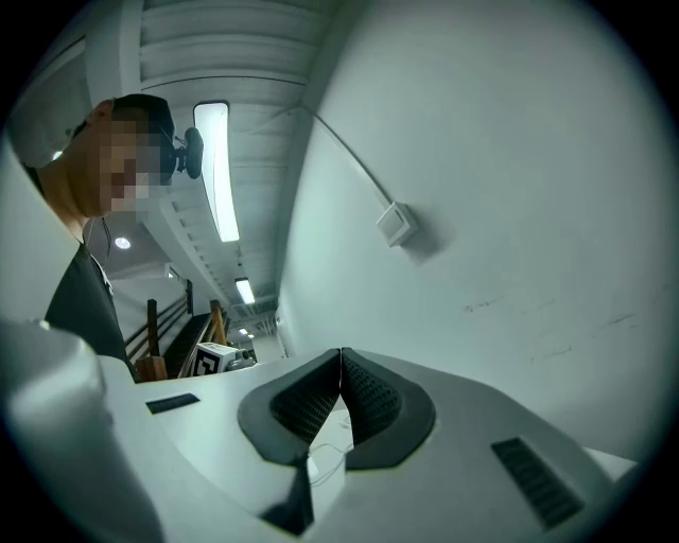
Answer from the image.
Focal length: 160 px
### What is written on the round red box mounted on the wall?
The wall box is square and white, with no visible writing.

### Which of the two, the point at 412,141 or the ceiling strip light seen at 218,171, is further from the camera? Answer in a sentence.
The ceiling strip light seen at 218,171 is the farther one.

### Estimate the camera's range to the point at 302,227. Tell me briefly.
Maybe 114.7 cm.

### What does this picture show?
A fisheye view over a pale gripper with black textured fingers shows a person in dark headgear on the left, a plain white wall on the right, and lights along the ceiling.

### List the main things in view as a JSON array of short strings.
["person with blurred face", "dark headgear", "dark top", "gripper with black textured fingers", "ceiling lights", "white wall", "square white wall box", "wooden railing", "cube with black and white markings"]

### Give me the range from the camera to the point at 288,171. Tell me briefly.
Looks like 129.6 cm.

